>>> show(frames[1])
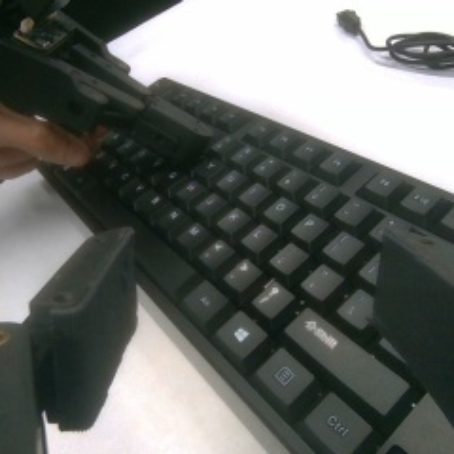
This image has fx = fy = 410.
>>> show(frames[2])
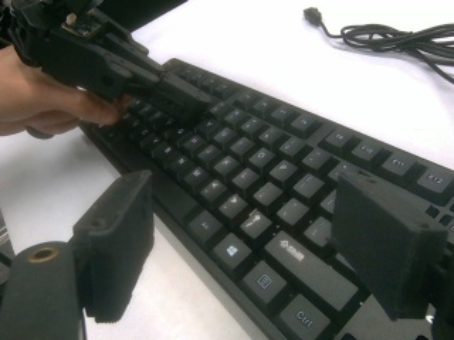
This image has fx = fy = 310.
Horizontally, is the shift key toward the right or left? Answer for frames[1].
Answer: right
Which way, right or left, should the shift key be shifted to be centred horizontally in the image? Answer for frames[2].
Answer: left
